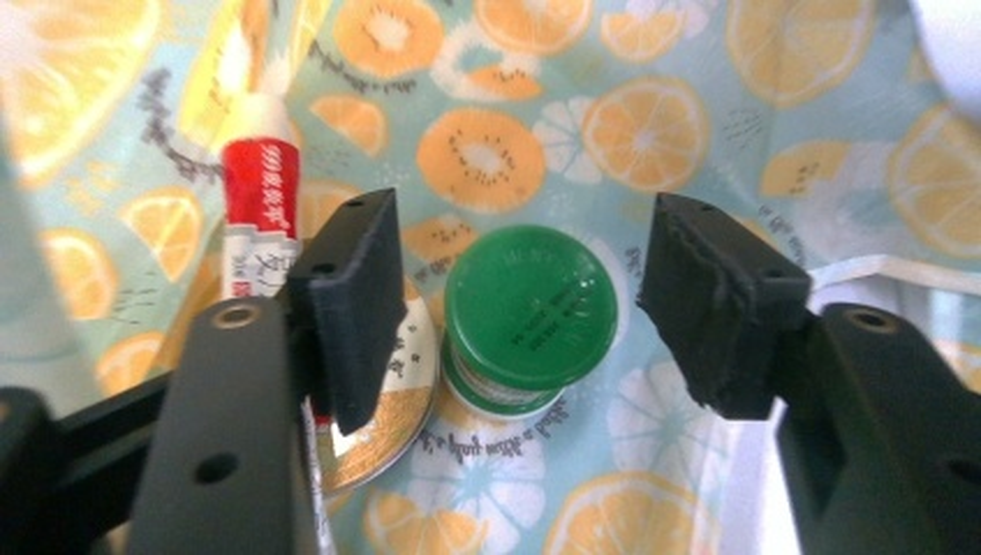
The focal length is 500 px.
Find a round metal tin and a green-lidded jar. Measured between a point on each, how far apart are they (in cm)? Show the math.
Round metal tin: at (382, 435), depth ~ 12.9 cm
Green-lidded jar: at (526, 331), depth ~ 11.2 cm
Gap across the image ~ 4.6 cm
Depth gap = 12.9 - 11.2 = 1.7 cm
Distance = sqrt(gap across the image**2 + depth gap**2) = sqrt(4.6**2 + 1.7**2) = 4.9 cm
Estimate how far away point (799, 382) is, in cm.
7.7
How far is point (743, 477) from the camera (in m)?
0.155
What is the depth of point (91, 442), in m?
0.068
